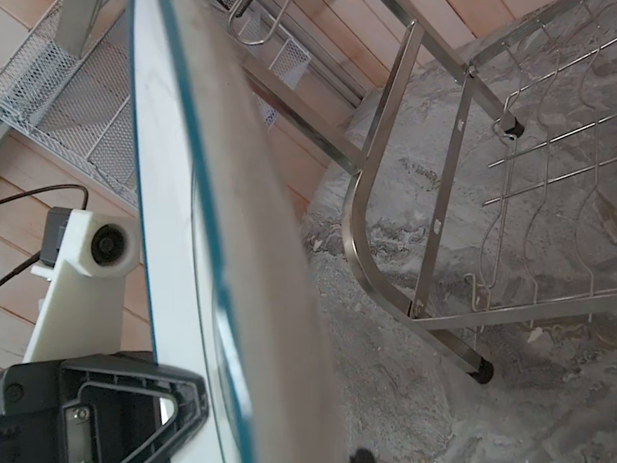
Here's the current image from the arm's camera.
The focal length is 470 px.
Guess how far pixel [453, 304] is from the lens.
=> The depth is 404 mm.
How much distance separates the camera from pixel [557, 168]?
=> Estimated at 387 mm.
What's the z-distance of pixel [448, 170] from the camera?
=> 364 mm, roughly.
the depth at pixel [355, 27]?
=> Depth: 768 mm.
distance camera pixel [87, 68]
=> The depth is 634 mm.
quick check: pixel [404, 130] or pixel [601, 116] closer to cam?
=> Pixel [601, 116] is closer.
